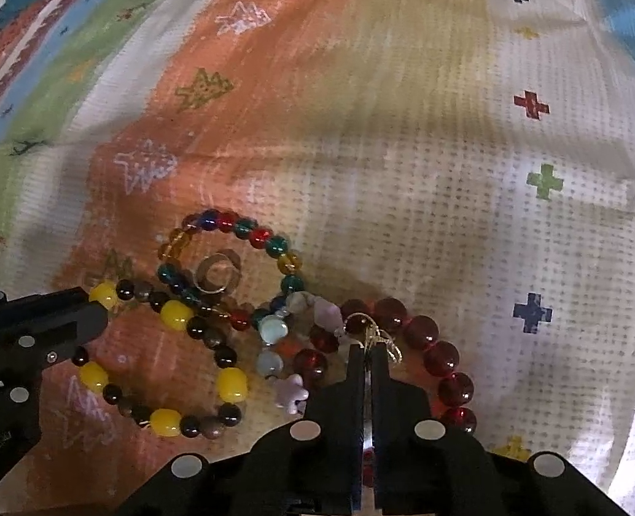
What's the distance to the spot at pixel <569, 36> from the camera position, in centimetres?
17.3
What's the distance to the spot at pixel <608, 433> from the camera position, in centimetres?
10.3
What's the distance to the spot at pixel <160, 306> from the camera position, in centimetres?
16.1
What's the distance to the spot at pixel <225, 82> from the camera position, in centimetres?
20.4
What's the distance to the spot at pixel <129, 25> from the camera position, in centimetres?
25.7
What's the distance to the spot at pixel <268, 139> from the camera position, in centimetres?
17.3
